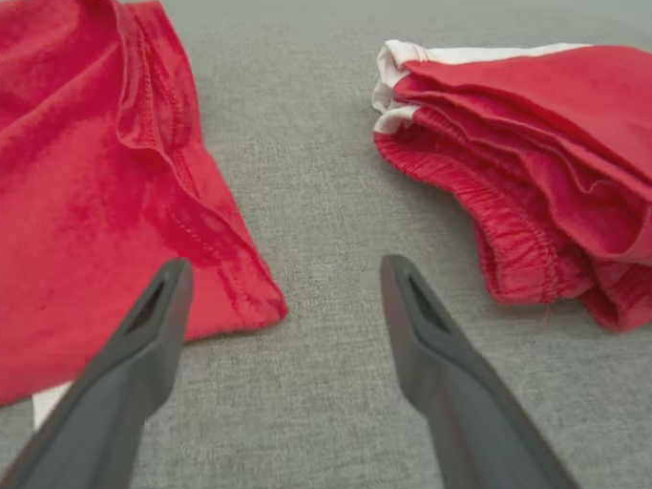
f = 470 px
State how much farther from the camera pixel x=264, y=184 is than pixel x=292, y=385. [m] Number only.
0.051

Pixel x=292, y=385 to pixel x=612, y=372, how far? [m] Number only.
0.107

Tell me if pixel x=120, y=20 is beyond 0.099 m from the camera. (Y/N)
Y

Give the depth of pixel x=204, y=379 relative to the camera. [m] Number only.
0.145

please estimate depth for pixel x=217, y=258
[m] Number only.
0.163

